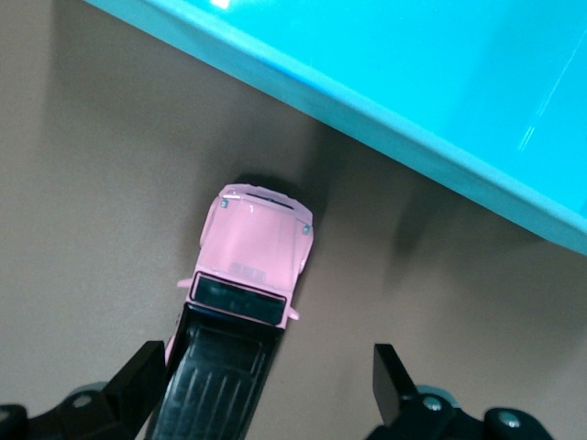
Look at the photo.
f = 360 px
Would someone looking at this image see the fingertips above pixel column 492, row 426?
Yes.
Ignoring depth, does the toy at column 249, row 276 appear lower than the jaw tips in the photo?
No.
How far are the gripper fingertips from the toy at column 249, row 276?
37 millimetres.
